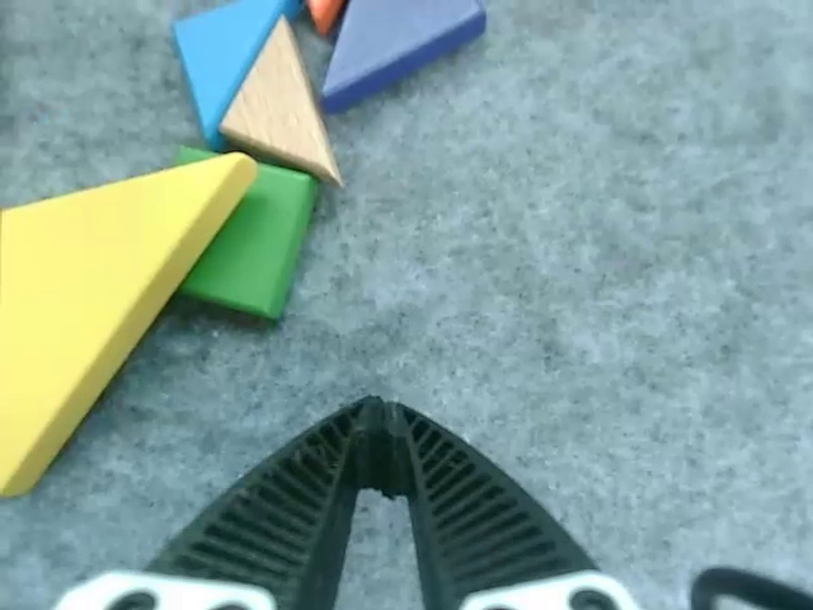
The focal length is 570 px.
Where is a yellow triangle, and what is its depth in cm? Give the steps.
Location: (272, 120)
Edges: (220, 130), (315, 99)
Size in pixels = √((315 - 220)² + (130 - 99)²) = 100 px
Physical size ≈ 2.4 cm
Depth = focal length × physical size / size in pixels = 570 × 2.4 / 100 = 13.7 cm
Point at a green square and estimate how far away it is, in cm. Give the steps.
Location: (244, 272)
Edges: (229, 306), (271, 166)
Size in pixels = √((271 - 229)² + (306 - 166)²) = 146 px
Physical size ≈ 3.4 cm
Depth = focal length × physical size / size in pixels = 570 × 3.4 / 146 = 13.3 cm
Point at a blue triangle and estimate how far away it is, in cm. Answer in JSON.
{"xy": [219, 41], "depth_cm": 14.1}
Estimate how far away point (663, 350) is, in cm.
13.3
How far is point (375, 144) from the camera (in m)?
0.144
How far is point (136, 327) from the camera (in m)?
0.127
